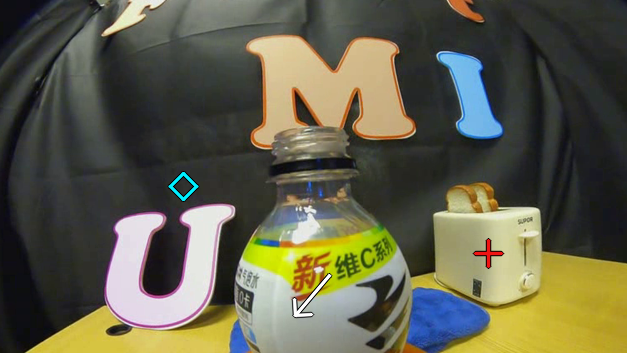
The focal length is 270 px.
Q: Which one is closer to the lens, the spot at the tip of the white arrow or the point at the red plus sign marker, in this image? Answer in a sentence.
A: Between the spot at the tip of the white arrow and the point at the red plus sign marker, the lens is nearest to the spot at the tip of the white arrow.
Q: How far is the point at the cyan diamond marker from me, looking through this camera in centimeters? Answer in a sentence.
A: In camera coordinates, the point at the cyan diamond marker has a depth of 49.7 cm.
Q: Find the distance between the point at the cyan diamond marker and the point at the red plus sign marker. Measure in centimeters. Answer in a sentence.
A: The point at the cyan diamond marker and the point at the red plus sign marker are 55.6 cm apart.
